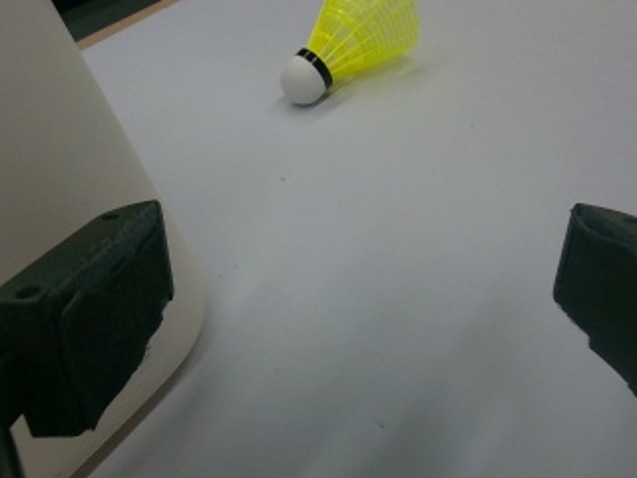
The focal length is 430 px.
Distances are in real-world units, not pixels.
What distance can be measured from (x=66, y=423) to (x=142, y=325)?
2.1 centimetres

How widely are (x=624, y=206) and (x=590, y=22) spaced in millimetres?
174

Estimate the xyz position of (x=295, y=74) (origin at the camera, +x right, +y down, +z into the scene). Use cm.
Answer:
(-1.2, -9.2, 24.1)

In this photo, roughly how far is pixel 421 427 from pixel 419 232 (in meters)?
0.077

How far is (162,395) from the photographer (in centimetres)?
14.5

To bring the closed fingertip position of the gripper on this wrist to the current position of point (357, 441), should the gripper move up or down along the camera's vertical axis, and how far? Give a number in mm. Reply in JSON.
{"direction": "down", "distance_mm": 56}

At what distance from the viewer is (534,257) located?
155mm

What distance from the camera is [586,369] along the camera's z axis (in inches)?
4.92

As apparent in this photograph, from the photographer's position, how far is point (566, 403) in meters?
0.120

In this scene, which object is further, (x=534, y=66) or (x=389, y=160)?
(x=534, y=66)

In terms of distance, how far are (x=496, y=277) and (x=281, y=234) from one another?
3.49 inches

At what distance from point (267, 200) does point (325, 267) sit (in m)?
0.052

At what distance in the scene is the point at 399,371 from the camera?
0.136 m

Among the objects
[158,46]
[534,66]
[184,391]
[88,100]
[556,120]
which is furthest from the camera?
[158,46]

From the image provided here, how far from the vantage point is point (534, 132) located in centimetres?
20.4

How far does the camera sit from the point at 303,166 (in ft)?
0.716

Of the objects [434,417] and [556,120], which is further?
[556,120]

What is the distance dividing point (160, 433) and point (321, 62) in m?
0.197

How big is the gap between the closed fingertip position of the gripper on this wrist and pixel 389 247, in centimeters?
6.2

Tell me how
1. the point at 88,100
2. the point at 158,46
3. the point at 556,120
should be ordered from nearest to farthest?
the point at 88,100
the point at 556,120
the point at 158,46

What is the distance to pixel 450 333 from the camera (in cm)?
14.1

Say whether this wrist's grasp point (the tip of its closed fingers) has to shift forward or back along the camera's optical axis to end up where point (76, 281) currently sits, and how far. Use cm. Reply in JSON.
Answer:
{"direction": "back", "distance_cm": 4.3}

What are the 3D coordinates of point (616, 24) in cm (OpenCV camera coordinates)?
(18.7, -13.5, 26.3)

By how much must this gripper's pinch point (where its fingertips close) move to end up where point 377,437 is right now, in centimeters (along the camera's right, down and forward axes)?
(0.3, 5.5, 1.2)

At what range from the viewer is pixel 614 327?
7.7cm

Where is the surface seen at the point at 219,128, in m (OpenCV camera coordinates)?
(-0.058, -0.065, 0.257)

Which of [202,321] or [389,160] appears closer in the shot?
[202,321]
